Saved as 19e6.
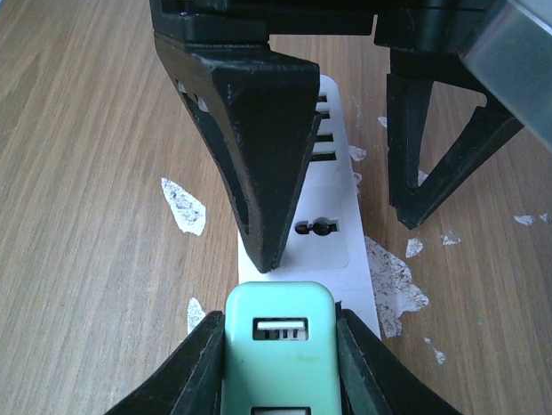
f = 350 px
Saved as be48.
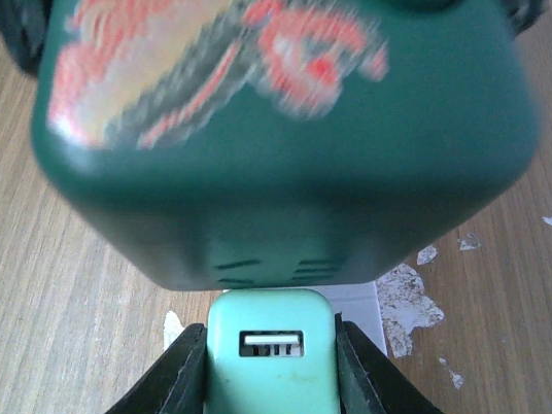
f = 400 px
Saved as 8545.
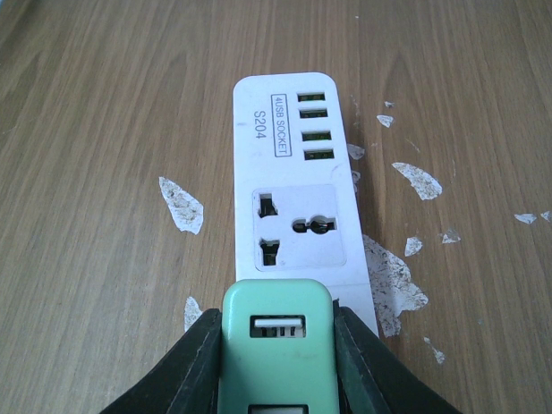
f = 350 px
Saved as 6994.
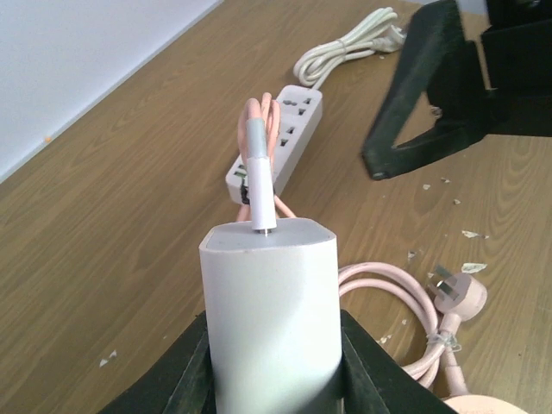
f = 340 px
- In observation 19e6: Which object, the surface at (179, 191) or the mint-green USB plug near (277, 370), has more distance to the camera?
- the surface at (179, 191)
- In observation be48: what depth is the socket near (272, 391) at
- 7.5 centimeters
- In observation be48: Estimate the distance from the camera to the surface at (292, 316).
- 7.9 centimeters
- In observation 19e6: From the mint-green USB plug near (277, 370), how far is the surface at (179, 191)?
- 12.1 centimeters
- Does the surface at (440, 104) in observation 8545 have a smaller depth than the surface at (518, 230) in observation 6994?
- yes
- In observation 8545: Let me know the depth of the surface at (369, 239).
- 16.4 centimeters
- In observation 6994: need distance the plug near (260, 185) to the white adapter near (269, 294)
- 2.5 centimeters
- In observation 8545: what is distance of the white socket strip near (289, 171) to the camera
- 14.4 centimeters
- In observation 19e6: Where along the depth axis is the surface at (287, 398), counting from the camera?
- 7.3 centimeters
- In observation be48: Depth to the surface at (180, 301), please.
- 15.5 centimeters
